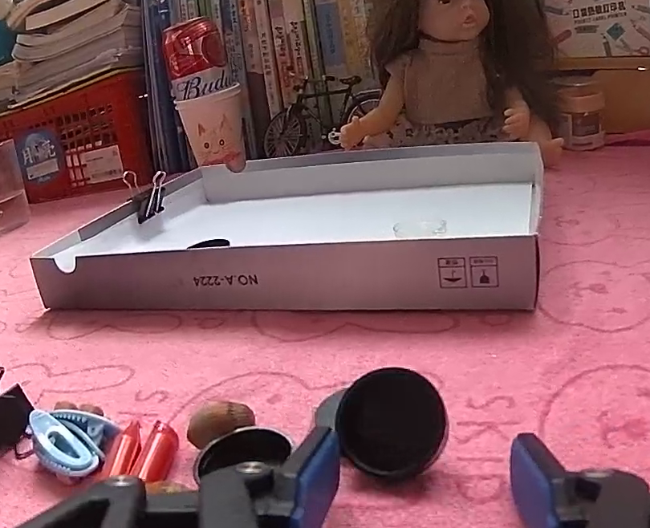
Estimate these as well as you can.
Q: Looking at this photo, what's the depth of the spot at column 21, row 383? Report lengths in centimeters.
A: Its depth is about 28.0 cm.
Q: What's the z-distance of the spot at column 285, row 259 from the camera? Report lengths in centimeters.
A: Somewhere near 29.0 cm.
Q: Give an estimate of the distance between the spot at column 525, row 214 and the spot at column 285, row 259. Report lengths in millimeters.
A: I get 181 mm.
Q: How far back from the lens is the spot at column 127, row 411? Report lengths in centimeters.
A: It's roughly 24.0 cm from the lens.
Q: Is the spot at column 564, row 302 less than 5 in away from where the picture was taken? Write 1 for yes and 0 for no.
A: 0
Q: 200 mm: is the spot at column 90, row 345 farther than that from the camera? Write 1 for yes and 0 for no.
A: 1
